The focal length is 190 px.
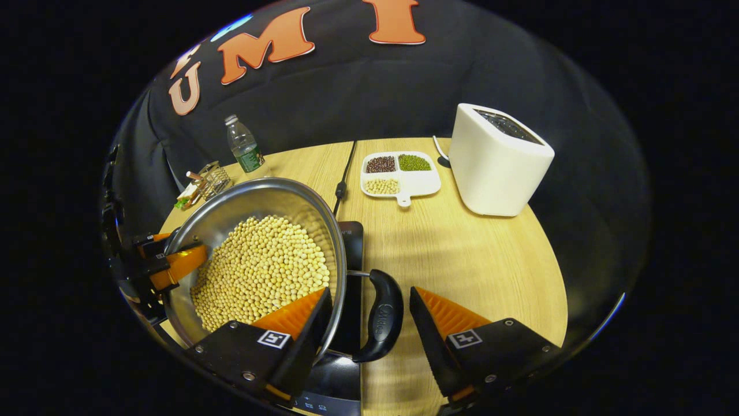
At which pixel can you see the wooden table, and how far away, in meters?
(473, 254), 0.251 meters

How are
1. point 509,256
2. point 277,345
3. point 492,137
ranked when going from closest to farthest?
point 277,345, point 492,137, point 509,256

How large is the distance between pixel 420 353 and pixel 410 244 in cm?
17.6

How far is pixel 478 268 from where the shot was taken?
0.776 ft

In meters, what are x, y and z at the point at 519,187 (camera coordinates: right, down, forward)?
(0.223, -0.064, 0.205)

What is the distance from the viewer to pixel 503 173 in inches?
7.65

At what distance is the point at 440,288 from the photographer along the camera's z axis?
22.9cm

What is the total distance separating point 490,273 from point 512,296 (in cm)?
5.6

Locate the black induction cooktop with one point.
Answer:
(349, 237)

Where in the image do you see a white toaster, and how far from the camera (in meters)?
(496, 159), 0.183 meters

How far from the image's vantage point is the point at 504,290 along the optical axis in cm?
20.5

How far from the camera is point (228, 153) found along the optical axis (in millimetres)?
488

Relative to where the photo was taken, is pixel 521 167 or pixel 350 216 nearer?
pixel 521 167

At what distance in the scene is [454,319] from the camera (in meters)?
0.089

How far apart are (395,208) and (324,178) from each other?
18.3 centimetres

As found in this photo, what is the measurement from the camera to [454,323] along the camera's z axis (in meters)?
0.085

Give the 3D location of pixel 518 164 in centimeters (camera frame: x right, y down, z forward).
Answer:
(19.4, -8.9, 17.4)

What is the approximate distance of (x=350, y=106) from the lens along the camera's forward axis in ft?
1.336

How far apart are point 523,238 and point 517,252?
4.0 centimetres

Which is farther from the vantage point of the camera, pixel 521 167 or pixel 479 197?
pixel 479 197
